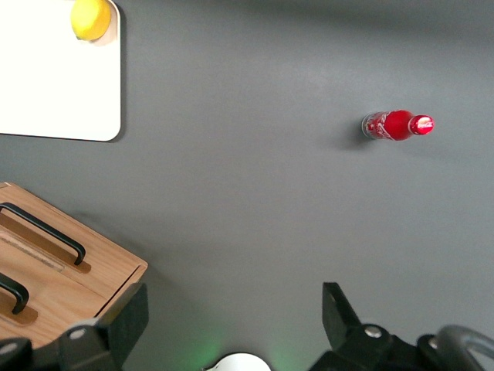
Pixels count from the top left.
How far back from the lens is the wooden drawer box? ~0.480 m
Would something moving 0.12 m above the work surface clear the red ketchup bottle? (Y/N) N
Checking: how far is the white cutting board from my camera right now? ~0.570 m
